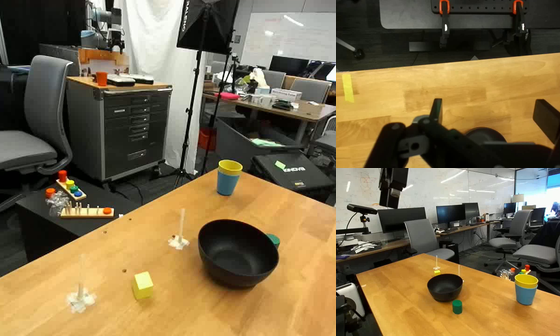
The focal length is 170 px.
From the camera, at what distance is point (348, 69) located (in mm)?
1269

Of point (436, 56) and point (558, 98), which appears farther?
point (436, 56)

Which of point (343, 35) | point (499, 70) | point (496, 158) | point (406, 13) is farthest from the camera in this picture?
point (343, 35)

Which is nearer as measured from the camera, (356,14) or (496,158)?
(496,158)

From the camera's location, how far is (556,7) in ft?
1.902

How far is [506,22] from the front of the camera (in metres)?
0.564

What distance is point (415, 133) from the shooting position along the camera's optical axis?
11.2 cm

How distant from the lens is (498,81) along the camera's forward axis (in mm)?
582

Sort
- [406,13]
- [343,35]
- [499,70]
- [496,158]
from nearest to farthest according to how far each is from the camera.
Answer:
1. [496,158]
2. [406,13]
3. [499,70]
4. [343,35]

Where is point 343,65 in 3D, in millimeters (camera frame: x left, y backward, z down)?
(750, -1267, -135)

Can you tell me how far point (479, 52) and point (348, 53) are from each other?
3.187 feet

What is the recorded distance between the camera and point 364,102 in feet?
1.811

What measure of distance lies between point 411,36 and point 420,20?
0.797 meters

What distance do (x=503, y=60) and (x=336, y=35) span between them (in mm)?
1223

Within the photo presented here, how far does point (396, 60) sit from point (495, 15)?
0.916 meters

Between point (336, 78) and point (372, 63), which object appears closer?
point (336, 78)

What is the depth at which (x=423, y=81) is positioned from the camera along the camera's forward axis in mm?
560

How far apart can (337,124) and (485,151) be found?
0.604 metres

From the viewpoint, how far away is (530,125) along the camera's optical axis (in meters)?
0.594

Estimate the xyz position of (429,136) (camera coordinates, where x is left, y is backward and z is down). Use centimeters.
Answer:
(1.2, -10.5, 3.2)

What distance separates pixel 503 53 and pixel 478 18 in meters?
0.900

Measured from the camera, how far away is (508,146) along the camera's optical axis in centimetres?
9.2

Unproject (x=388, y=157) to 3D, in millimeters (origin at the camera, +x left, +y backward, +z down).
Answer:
(29, -84, 36)
